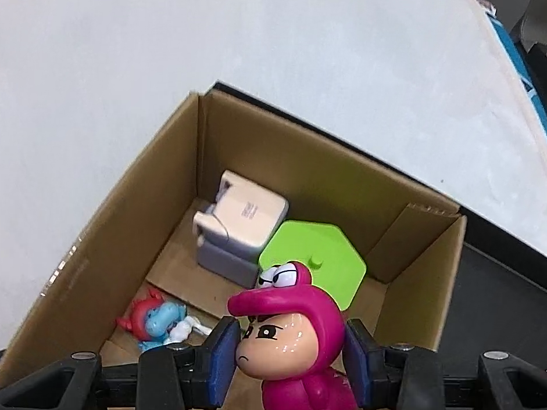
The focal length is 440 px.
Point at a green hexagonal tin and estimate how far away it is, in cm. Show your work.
Position in the image: (321, 255)
Edges: (271, 238), (363, 278)
Apparent span = sqrt((363 - 271)^2 + (278 - 238)^2) = 100 px
True span: about 5.3 cm
Distance from the camera = focal length * true span / apparent span = 440 * 5.3 / 100 = 23.3 cm
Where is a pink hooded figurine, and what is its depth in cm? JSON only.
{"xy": [306, 391], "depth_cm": 11.9}
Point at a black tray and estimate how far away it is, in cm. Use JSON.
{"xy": [542, 304], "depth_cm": 31.6}
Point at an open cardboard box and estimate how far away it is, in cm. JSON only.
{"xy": [164, 194], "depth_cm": 22.2}
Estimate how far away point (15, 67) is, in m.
0.32
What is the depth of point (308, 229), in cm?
23.6
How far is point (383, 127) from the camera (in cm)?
37.3
